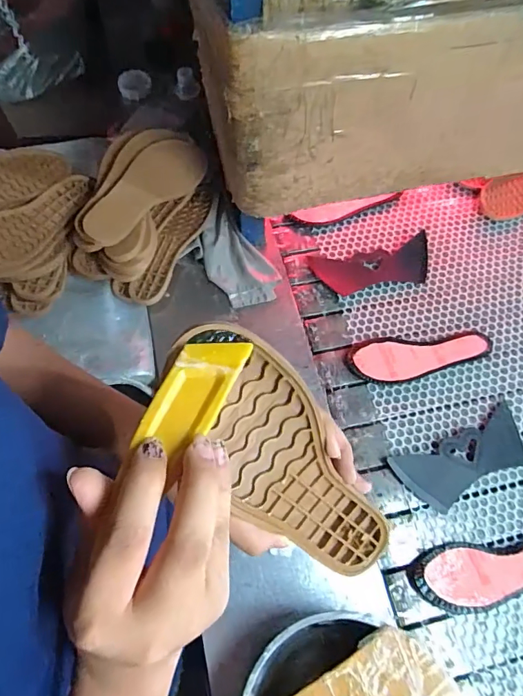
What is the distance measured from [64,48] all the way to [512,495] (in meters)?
1.32

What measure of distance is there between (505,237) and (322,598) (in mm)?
696

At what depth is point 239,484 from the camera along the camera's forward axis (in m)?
0.27

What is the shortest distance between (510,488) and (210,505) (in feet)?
1.99

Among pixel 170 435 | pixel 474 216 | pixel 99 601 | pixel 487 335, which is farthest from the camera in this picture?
pixel 474 216

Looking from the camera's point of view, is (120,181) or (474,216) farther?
(474,216)

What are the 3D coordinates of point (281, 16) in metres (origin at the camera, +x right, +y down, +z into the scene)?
(0.020, -0.327, 0.430)

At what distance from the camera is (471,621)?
0.57m

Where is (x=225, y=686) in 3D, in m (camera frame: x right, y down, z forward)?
(-0.041, 0.387, 0.499)

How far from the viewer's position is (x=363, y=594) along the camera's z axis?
21.92 inches

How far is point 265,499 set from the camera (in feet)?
0.94

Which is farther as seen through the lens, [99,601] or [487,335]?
[487,335]

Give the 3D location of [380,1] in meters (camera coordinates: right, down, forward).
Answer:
(0.118, -0.344, 0.433)

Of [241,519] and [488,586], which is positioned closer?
[241,519]

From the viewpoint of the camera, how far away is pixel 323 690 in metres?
0.45

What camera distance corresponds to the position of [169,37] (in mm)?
1057

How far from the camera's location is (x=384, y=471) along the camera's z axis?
64.1 cm

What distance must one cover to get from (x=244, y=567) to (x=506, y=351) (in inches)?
20.84

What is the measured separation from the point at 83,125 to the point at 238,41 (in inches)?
32.52

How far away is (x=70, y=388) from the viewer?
32.7 cm

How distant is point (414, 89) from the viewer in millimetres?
529

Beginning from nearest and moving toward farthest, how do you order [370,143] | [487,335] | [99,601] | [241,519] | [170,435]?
[99,601], [170,435], [241,519], [370,143], [487,335]

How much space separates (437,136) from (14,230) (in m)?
0.61
